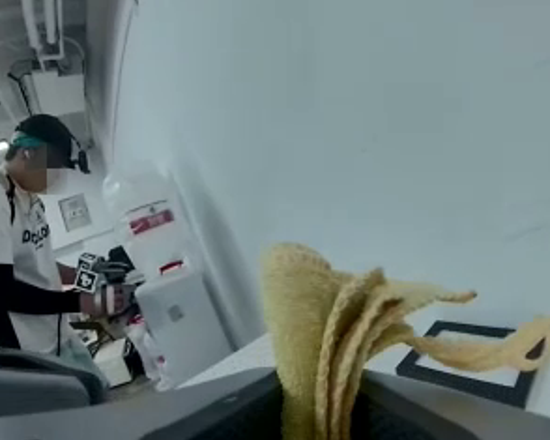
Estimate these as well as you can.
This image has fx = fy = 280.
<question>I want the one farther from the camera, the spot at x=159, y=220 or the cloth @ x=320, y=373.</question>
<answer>the spot at x=159, y=220</answer>
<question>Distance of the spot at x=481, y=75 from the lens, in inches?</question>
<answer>9.2 inches</answer>
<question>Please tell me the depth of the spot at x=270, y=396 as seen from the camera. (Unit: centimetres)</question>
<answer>7.9 centimetres</answer>
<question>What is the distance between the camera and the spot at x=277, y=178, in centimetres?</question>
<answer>60.0 centimetres</answer>
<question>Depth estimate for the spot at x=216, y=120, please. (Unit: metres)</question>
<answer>0.766 metres</answer>
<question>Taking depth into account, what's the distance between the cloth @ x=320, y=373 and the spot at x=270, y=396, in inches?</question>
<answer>0.7 inches</answer>
